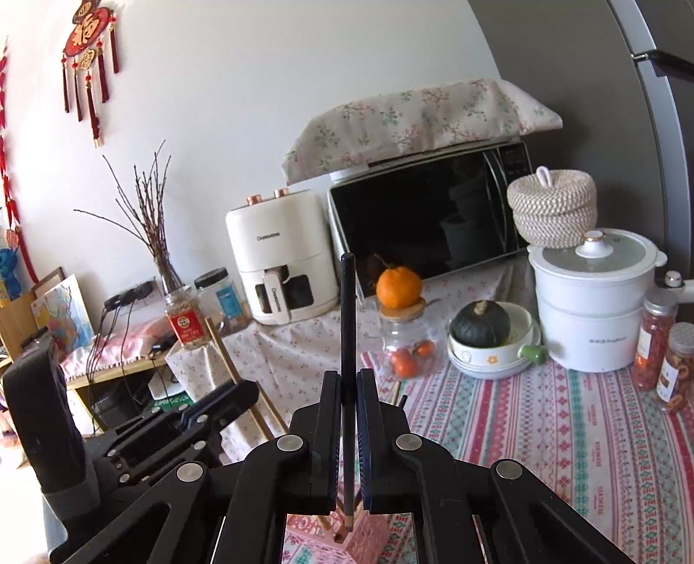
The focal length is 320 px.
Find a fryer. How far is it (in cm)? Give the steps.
Location: (282, 256)
Opposite edges: (269, 199), (302, 320)
Apparent span = √((302 - 269)² + (320 - 199)²) = 125 px
Real span ≈ 28.9 cm
Depth = focal length × real span / apparent span = 320 × 28.9 / 125 = 74.0 cm
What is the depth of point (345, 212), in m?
0.622
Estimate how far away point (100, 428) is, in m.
0.793
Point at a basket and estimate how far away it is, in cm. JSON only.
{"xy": [369, 536], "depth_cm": 25.3}
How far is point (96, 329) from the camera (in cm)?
95.3
